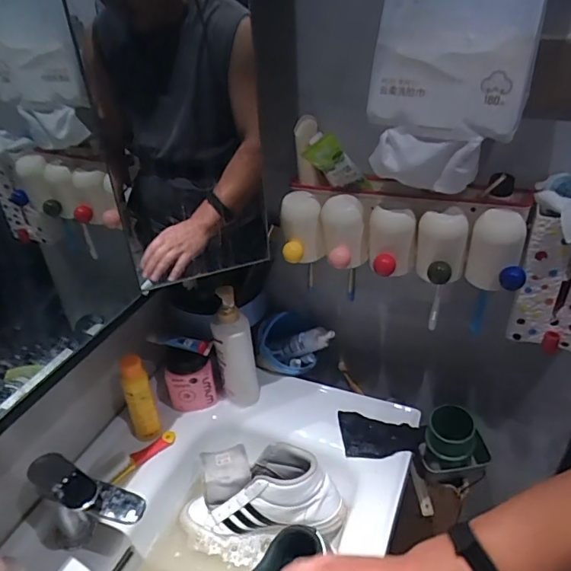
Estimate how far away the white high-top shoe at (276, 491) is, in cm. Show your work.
Edges: (187, 506), (347, 513)
Physical size parallel to the image plane ≈ 26.1 cm
Apparent size = √((347 − 187)² + (513 − 506)²) = 160 px
Focal length ≈ 480 px
Depth = focal length × physical size ÷ apparent size = 480 × 26.1 ÷ 160 = 78.3 cm
